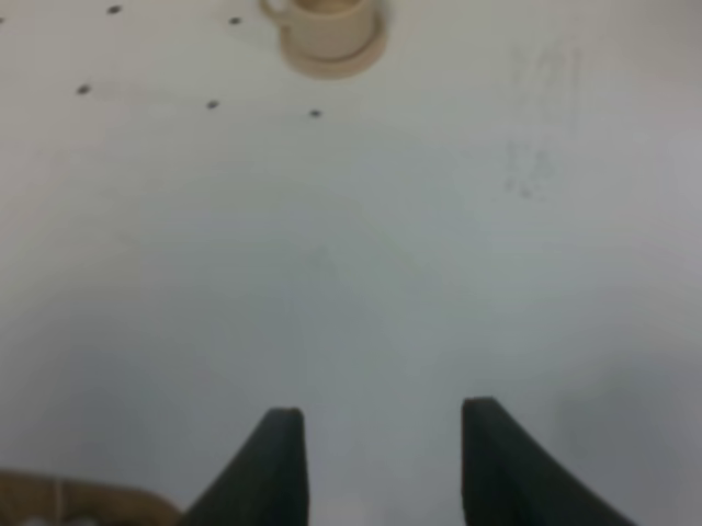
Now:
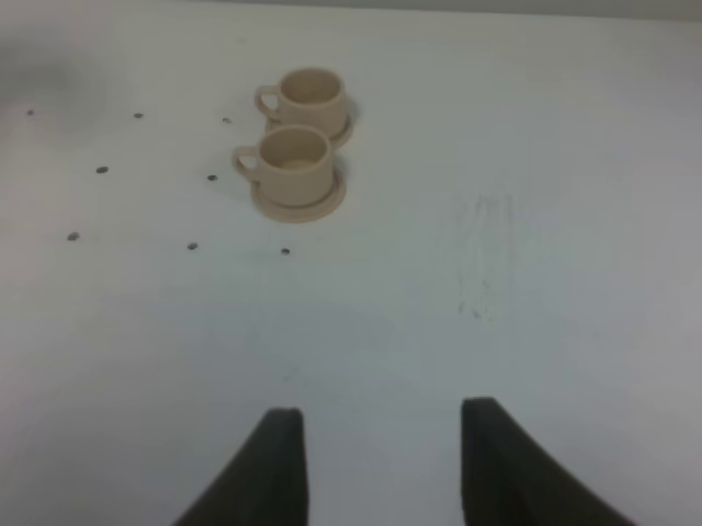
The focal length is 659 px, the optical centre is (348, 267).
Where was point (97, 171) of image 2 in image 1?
[108, 12]
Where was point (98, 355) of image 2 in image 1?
[114, 226]
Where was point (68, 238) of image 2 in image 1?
[77, 91]
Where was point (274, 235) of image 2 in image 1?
[304, 93]
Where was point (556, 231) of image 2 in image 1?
[633, 94]
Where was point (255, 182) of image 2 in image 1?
[283, 27]
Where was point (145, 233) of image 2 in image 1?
[161, 88]
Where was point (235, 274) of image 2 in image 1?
[260, 139]
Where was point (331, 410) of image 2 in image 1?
[362, 296]
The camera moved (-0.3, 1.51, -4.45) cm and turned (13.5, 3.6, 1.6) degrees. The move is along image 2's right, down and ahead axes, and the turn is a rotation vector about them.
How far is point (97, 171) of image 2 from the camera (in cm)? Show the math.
In image 1: (108, 12)
Lens distortion: small
Corrected for the turn = (108, 12) rotated by (-13.5, -3.6, -1.6) degrees = (71, 181)
Parallax in x = 71 - 97 = -26 px
Pixels from centre = 71 - 348 = -277 px
Depth = (focal length * move right - pixels from centre * move ahead) / parallax = (659 * (-0.3) - (-277) * (-4.45)) / (-26) = (-197.7 - 1232.65) / (-26) = -1430.35 / (-26) = 55.0 cm
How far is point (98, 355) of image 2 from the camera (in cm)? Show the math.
In image 1: (114, 226)
Lens distortion: small
Corrected for the turn = (114, 226) rotated by (-13.5, -3.6, -1.6) degrees = (63, 391)
Parallax in y = 391 - 355 = 36 px
Pixels from centre = 391 - 267 = 124 px
Depth = (focal length * move down - pixels from centre * move ahead) / parallax = (659 * 1.51 - 124 * (-4.45)) / 36 = (995.09 - (-551.8)) / 36 = 1546.89 / 36 = 43.0 cm
